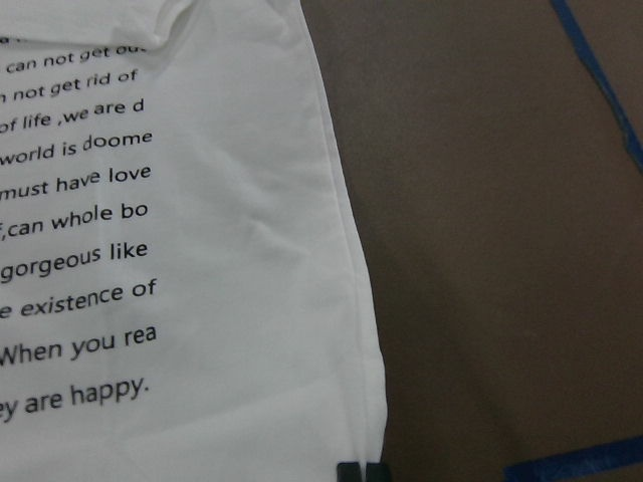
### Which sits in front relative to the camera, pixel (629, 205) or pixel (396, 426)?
pixel (396, 426)

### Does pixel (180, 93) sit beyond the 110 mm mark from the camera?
Yes.

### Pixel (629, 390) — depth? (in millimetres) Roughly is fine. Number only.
205

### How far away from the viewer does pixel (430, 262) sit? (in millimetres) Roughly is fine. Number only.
231

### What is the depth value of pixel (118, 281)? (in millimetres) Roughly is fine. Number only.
226

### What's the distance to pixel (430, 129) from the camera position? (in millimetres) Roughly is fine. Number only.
260

